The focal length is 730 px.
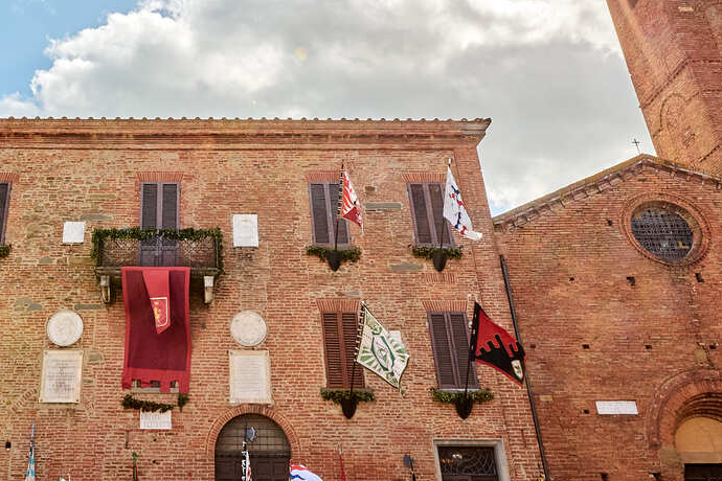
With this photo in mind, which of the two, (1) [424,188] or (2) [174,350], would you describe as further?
(1) [424,188]

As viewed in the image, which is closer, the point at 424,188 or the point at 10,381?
the point at 10,381

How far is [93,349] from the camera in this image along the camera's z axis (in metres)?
16.2

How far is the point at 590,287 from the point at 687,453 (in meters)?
4.26

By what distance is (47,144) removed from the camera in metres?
18.1

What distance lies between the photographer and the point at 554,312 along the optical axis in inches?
755

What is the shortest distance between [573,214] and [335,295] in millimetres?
7023

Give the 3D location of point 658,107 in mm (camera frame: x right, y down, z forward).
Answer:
(10963, -5100, 29213)

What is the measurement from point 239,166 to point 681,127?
1703 centimetres

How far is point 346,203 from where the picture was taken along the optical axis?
16.6 meters

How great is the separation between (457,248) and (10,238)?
11.1 meters

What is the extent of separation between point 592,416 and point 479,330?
13.4 ft

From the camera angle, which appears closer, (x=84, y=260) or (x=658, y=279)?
(x=84, y=260)

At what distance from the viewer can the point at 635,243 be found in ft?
67.0

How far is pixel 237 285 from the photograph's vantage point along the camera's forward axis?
17.5 m

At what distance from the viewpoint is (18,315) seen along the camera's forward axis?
1621cm

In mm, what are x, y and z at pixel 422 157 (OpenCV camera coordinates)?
(1560, -2250, 19858)

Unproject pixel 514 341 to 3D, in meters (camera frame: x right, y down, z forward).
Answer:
(3.13, 2.09, 16.37)

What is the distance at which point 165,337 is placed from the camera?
16.4 metres

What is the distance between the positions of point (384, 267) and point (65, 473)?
28.6ft

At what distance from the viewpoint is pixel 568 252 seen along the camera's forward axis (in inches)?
785
